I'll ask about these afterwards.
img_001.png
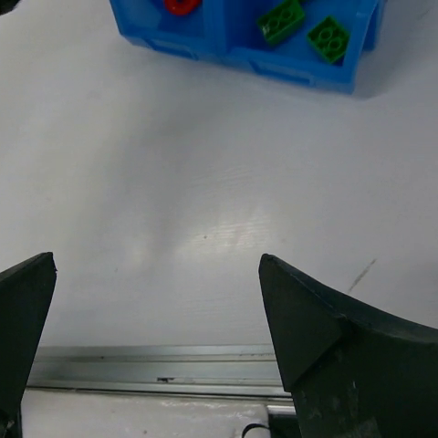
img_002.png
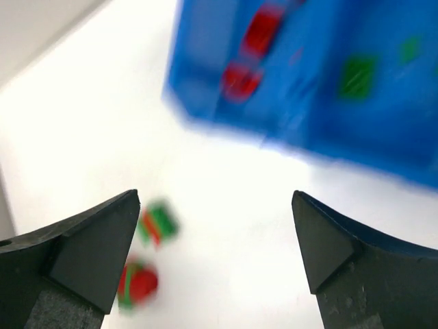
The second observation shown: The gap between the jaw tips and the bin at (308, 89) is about 14.6 cm.
